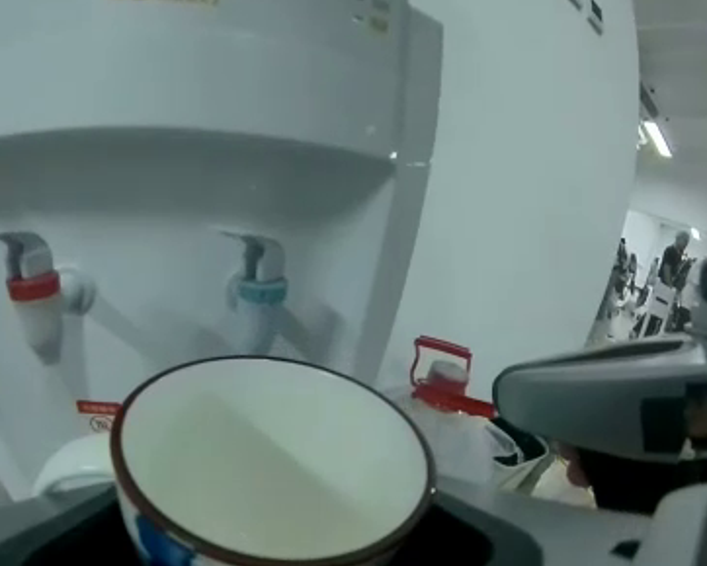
From where the camera is, is pixel x=346, y=264 the more distant one compared to the red tap seen at x=36, y=287? Write 1 for yes and 0 for no. 1
From where the camera is, is pixel x=518, y=174 the more distant one compared to pixel x=81, y=90? Write 1 for yes and 0 for no. 1
How far off is the blue tap seen at x=260, y=287 from whoever took this picture? Give it in centimeters. Number only. 12.5
please estimate depth for pixel x=163, y=123
Give it in centimeters. Number only. 9.9
Where along the depth axis is pixel x=106, y=147, counting from the camera? Give it in centimeters. Number only. 9.1
